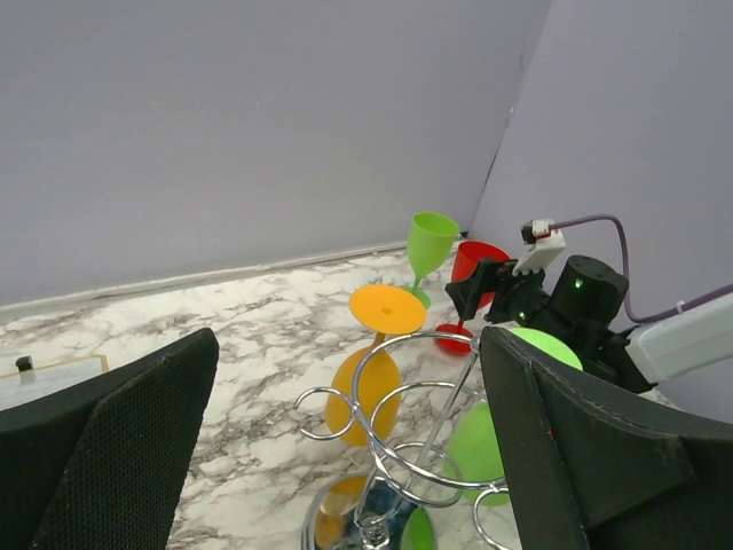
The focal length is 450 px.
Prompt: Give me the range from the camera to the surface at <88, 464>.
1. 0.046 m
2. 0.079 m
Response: 2. 0.079 m

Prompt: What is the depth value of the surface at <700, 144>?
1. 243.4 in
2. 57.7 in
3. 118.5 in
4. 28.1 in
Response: 4. 28.1 in

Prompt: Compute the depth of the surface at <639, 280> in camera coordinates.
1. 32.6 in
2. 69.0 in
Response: 1. 32.6 in

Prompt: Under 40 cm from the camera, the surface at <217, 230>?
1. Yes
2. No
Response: 2. No

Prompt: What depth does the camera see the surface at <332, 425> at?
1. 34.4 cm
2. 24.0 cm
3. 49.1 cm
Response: 3. 49.1 cm

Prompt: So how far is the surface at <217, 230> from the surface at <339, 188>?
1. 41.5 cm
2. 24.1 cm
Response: 2. 24.1 cm

